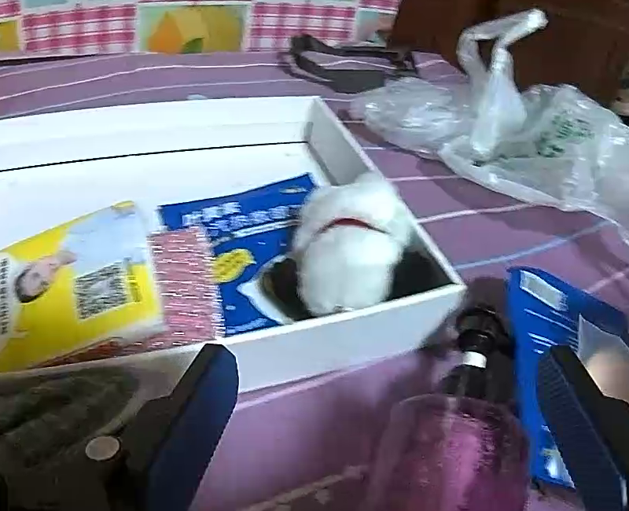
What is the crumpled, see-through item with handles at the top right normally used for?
It is a plastic bag, normally used for carrying shopping or other items.
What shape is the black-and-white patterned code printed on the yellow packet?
Roughly square
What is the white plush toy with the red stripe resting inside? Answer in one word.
Box
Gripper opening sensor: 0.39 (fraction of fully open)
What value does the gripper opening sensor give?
The gripper opening sensor reads 0.39 of fully open.
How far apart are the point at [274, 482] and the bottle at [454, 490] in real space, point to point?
~7.6 cm
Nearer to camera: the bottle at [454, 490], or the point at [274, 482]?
the bottle at [454, 490]
